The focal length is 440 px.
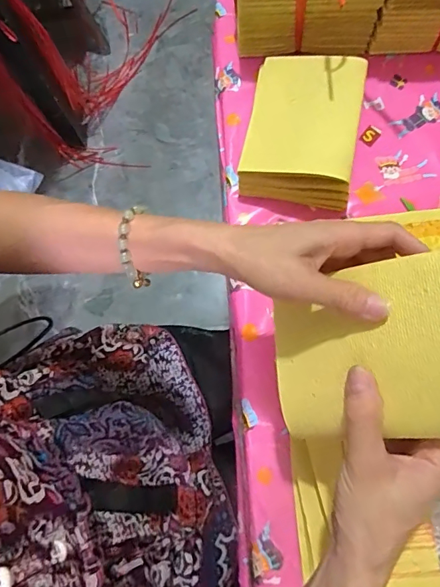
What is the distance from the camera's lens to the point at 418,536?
1.244 feet

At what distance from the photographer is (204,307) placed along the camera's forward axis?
123.5 centimetres

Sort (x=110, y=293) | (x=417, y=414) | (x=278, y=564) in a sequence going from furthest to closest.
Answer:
(x=110, y=293), (x=278, y=564), (x=417, y=414)

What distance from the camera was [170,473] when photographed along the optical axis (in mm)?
543

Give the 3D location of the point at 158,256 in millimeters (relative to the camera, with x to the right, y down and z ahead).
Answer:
(-43, -28, 324)

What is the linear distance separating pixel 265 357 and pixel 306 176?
18.4 centimetres

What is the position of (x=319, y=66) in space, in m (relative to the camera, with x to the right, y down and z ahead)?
(0.111, -0.254, 0.458)

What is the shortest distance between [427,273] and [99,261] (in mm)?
235

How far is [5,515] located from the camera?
0.277m

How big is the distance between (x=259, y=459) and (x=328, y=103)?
0.360 metres

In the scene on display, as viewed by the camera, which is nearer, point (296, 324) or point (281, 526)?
point (296, 324)

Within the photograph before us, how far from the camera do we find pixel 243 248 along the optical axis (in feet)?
0.953

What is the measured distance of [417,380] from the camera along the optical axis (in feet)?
0.880

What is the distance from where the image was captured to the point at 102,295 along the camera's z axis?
1279 millimetres

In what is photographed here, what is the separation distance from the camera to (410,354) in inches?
10.60

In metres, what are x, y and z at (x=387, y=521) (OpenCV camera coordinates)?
(0.100, 0.132, 0.279)

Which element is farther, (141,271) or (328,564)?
(141,271)

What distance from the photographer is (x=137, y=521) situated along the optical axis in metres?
0.469

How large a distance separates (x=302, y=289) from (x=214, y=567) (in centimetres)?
39.7

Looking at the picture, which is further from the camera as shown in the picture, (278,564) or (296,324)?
(278,564)

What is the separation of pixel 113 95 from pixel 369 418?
4.526 ft

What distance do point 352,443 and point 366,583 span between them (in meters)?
0.074

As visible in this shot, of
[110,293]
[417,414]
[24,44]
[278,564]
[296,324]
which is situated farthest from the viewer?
[110,293]
